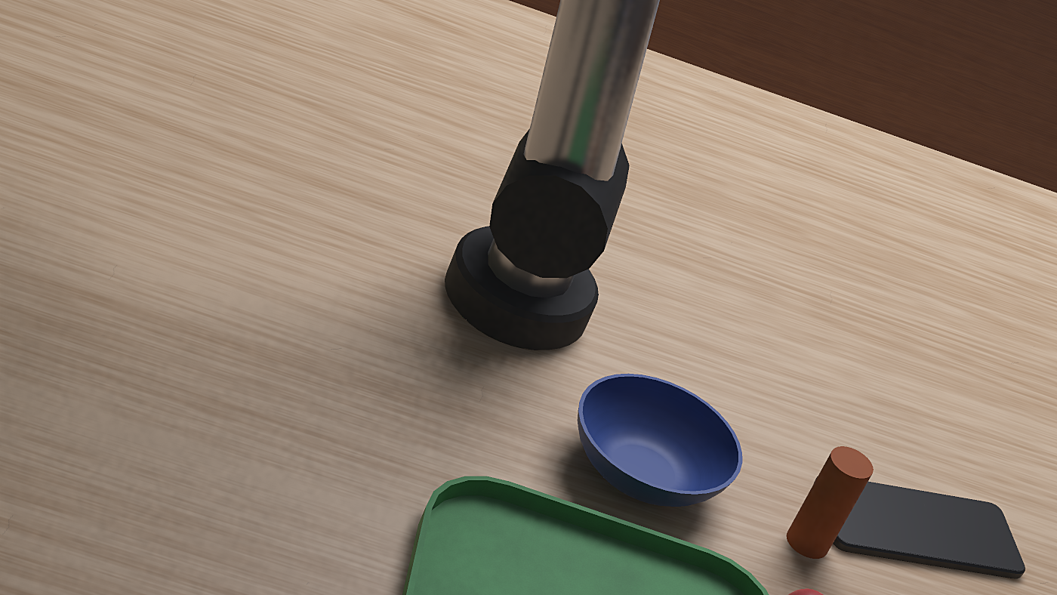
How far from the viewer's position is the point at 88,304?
165.4 cm

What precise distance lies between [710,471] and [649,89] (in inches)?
21.42

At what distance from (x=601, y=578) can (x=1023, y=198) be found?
2.651ft

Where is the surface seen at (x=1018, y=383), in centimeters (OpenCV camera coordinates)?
(41.0, 7.2, 197.8)

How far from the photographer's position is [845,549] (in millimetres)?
1719

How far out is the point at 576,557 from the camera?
1.613m

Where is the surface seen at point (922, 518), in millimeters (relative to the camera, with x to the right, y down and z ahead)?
(295, 165, 1771)

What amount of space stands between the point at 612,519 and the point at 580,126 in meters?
0.283

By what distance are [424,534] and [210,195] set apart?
0.382 meters

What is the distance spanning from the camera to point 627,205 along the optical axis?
199.1cm

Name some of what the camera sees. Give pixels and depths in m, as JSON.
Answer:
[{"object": "cylinder", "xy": [830, 502], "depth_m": 1.673}]

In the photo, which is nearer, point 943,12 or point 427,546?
point 427,546

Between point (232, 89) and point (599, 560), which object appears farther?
point (232, 89)

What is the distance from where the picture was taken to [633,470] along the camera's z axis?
1.707 metres

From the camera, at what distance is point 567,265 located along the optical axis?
1740 millimetres

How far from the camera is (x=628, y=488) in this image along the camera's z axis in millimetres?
1653

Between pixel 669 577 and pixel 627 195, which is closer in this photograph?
pixel 669 577

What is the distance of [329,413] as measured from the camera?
1.649 m
